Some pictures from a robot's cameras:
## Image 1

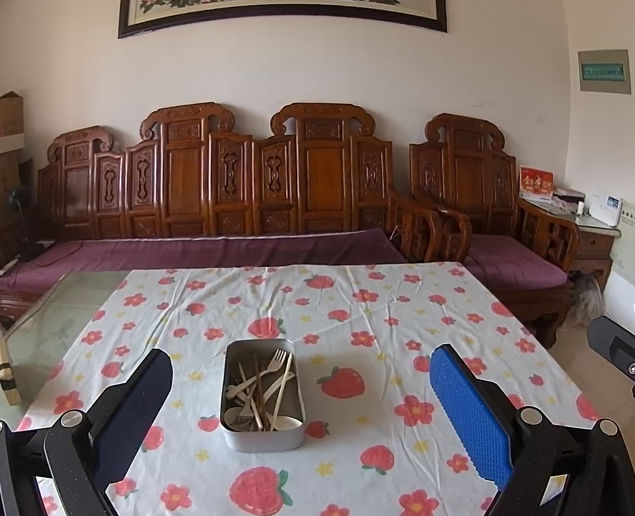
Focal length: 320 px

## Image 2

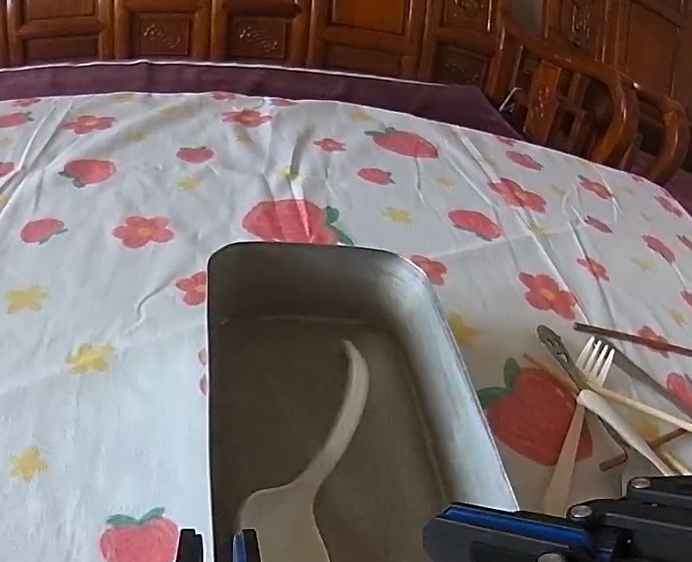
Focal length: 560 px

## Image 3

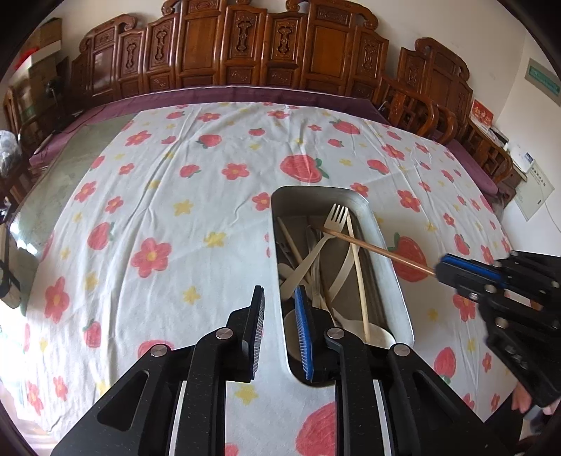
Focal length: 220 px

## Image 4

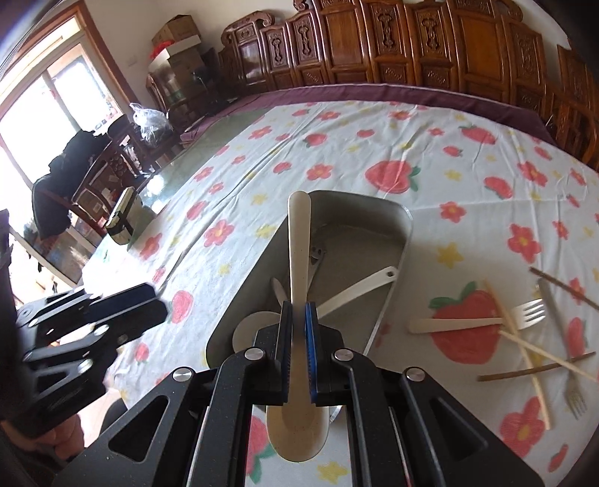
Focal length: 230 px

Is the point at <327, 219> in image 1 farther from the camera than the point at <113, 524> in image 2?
Yes
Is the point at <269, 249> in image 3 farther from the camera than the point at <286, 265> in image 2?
No
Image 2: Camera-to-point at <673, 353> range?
About 42.8 cm
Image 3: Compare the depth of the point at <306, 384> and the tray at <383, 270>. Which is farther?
The tray at <383, 270>
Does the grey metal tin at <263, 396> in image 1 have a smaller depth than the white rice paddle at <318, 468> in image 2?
No
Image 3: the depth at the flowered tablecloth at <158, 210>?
About 27.3 cm
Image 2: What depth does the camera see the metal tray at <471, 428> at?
About 24.7 cm
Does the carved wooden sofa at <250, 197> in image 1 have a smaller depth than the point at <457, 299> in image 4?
No
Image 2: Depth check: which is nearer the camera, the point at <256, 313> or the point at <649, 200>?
The point at <256, 313>
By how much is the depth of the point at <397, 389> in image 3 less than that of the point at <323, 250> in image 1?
133.3 cm
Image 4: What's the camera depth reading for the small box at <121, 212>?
About 43.7 cm
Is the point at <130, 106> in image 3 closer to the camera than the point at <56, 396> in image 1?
No
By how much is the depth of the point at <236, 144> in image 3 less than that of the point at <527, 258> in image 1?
93.3 cm
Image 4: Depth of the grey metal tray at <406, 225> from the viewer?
About 20.1 cm
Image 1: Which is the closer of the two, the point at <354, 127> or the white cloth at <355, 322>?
The white cloth at <355, 322>
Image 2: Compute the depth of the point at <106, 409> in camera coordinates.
About 25.9 cm
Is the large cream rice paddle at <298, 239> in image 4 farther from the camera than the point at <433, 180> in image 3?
No
